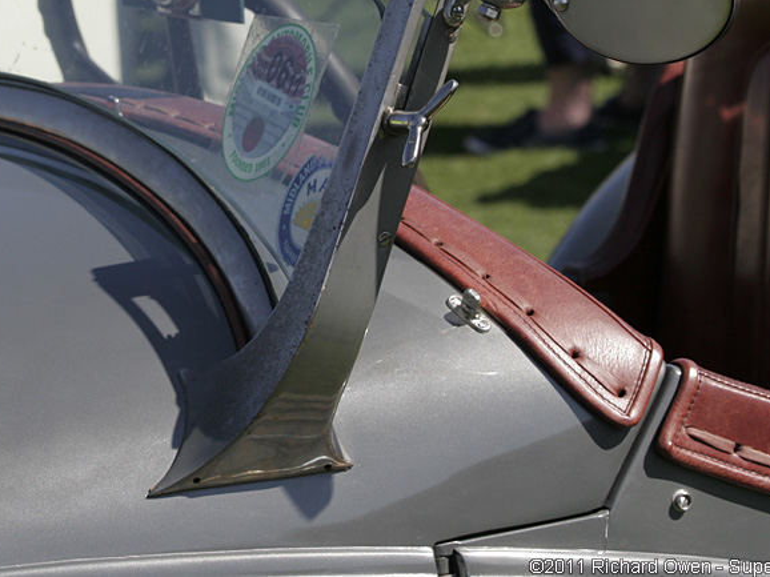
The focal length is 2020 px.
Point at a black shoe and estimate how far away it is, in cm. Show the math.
Pixel: (532, 136)
Endpoints: (465, 139), (602, 133)
Size in the image = √((602 - 465)² + (139 - 133)²) = 137 px
Actual size ≈ 27.7 cm
Depth = focal length · actual size / size in the image = 2020 · 27.7 / 137 = 408.4 cm
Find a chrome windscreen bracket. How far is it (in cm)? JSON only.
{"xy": [351, 216], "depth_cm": 139.5}
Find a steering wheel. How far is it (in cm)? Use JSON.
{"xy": [179, 27], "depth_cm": 161.6}
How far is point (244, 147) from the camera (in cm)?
155.8
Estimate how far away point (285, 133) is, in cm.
153.2
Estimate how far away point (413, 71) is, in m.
1.40
